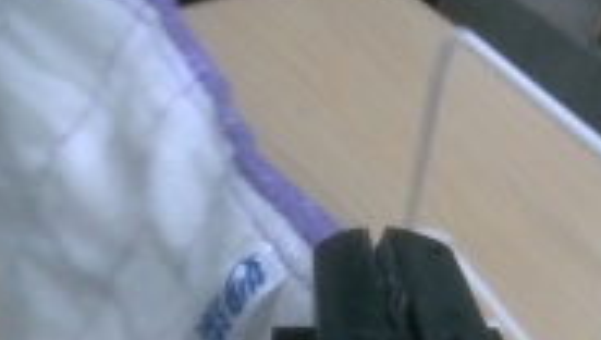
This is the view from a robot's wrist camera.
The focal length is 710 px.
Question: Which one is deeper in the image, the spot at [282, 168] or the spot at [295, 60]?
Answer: The spot at [295, 60].

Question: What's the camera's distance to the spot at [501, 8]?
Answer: Around 195.5 cm.

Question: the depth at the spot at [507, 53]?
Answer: Around 180.9 cm.

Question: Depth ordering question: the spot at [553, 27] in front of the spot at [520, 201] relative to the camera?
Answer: Nope.

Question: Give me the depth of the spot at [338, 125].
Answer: Around 59.6 cm.

